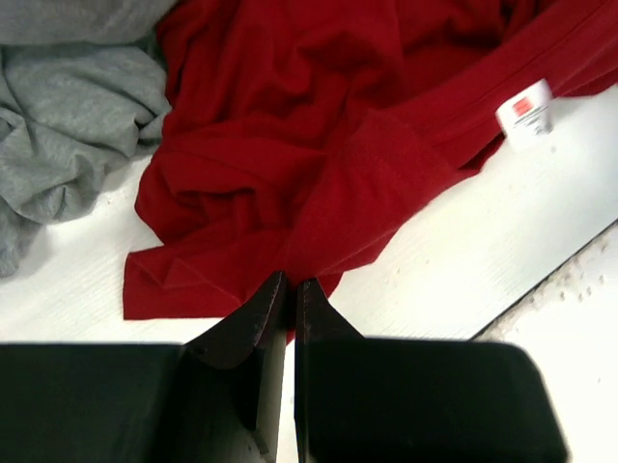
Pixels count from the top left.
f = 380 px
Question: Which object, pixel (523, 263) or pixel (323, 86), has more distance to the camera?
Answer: pixel (523, 263)

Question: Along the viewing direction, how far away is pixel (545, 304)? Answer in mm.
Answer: around 334 mm

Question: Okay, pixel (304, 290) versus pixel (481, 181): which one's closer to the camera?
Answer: pixel (304, 290)

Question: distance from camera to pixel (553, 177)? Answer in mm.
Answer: around 325 mm

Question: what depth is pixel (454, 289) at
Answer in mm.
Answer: around 309 mm

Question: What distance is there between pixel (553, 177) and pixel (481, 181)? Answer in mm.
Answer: around 76 mm

